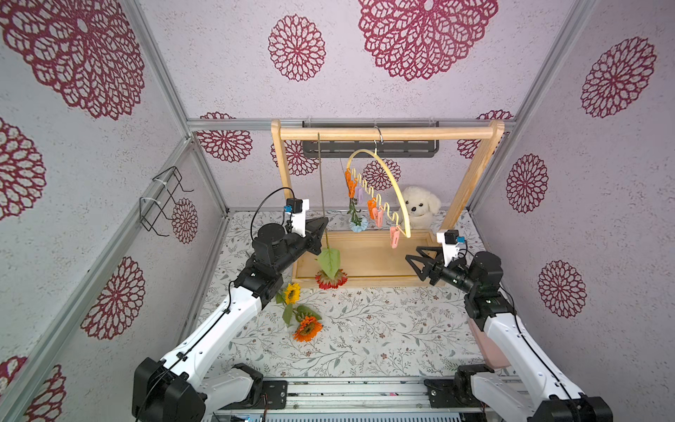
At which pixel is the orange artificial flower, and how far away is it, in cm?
(309, 326), 84.2 cm
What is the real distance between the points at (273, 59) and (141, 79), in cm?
38.3
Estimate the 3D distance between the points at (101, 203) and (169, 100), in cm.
43.4
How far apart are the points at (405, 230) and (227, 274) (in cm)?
73.9
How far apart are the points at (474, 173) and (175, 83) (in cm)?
96.4
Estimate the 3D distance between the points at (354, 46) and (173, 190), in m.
0.72
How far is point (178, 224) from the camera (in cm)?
93.8
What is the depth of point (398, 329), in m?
0.89
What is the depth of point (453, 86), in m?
0.87
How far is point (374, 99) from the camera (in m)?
0.90
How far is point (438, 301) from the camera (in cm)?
94.3
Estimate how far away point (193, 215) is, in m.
1.03
